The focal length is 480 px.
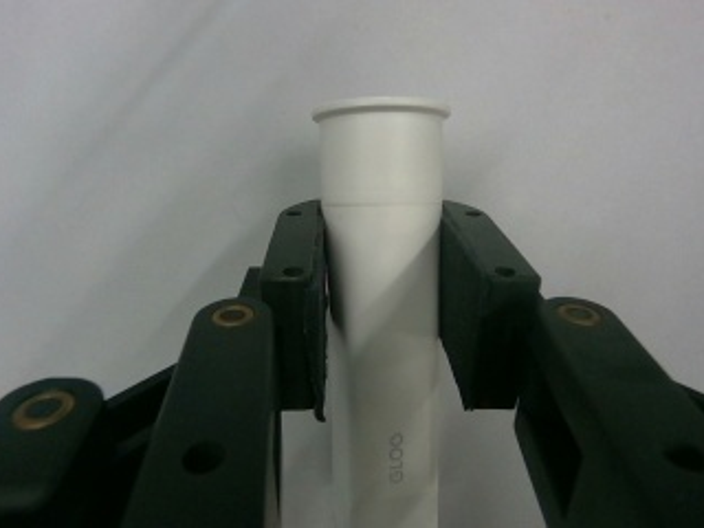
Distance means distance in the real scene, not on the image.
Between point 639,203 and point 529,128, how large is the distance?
0.034 m

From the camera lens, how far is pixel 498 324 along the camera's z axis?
0.075 metres

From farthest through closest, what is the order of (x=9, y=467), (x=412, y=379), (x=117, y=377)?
(x=117, y=377) > (x=412, y=379) > (x=9, y=467)

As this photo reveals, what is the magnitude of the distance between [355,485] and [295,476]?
0.033 m

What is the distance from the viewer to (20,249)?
11.6cm

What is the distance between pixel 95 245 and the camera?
0.383 feet

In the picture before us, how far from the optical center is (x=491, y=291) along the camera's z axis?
0.239 ft

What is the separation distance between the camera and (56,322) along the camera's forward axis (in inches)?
4.54

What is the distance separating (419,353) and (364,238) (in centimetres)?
2.3

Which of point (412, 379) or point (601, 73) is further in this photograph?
point (601, 73)

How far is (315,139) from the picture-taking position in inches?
4.76

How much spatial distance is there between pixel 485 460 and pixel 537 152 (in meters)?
0.079

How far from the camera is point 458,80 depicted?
12.3cm

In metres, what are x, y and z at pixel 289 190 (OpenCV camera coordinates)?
(-0.016, -0.019, 0.120)

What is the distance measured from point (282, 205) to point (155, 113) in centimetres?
4.0

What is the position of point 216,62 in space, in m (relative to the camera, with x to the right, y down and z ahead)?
(-0.035, -0.051, 0.121)

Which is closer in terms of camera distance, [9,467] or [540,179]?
[9,467]

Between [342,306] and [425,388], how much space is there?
0.070 feet

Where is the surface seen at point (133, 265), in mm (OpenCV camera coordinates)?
(-54, 0, 117)

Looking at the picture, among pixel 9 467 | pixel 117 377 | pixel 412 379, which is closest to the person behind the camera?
pixel 9 467

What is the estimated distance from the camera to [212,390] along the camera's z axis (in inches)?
2.33

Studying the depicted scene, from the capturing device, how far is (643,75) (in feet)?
0.412
